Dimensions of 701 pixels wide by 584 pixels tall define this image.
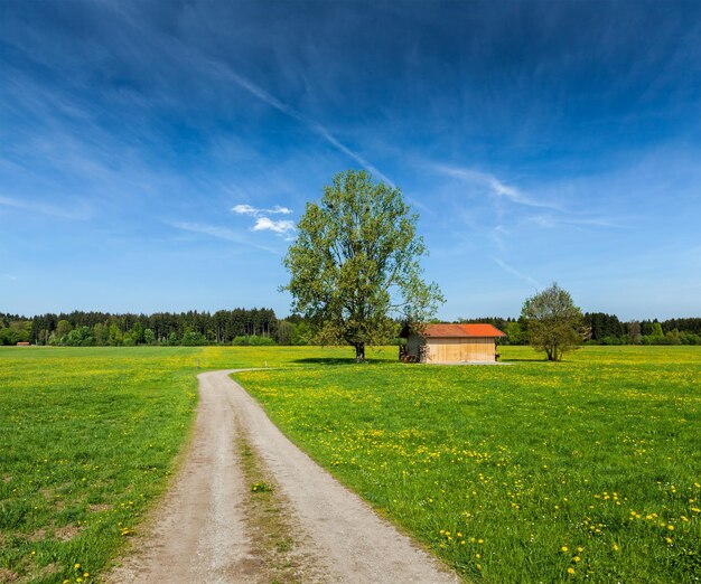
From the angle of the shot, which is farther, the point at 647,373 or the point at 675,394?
the point at 647,373

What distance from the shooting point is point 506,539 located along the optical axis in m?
7.50

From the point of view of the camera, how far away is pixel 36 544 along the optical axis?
302 inches

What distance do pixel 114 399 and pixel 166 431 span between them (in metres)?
12.0

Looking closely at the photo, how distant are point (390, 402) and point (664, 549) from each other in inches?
698

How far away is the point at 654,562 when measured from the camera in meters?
6.74

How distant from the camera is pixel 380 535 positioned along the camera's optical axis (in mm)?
7871

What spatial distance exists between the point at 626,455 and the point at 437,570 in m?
9.38

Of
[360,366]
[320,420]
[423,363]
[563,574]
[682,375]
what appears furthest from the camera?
[423,363]

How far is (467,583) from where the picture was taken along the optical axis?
6250mm

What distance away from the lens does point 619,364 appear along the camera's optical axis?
54.9m

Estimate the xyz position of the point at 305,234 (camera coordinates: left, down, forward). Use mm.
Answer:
(6000, -7629, 56969)

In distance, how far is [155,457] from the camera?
13648 mm

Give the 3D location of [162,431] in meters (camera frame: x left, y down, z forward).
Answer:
(7.67, 5.70, 17.61)

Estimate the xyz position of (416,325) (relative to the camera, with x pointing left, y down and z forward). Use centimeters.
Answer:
(-881, 444, 5791)

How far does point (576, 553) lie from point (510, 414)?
13430 mm

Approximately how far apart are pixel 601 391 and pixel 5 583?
29364 millimetres

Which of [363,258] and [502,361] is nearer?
[363,258]

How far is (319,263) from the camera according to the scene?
55500mm

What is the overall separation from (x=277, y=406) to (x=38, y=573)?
17.2 metres

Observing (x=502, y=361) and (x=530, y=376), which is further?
(x=502, y=361)

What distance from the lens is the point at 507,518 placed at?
28.0 ft

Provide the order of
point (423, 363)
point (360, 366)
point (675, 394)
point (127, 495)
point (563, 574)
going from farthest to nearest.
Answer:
point (423, 363) → point (360, 366) → point (675, 394) → point (127, 495) → point (563, 574)
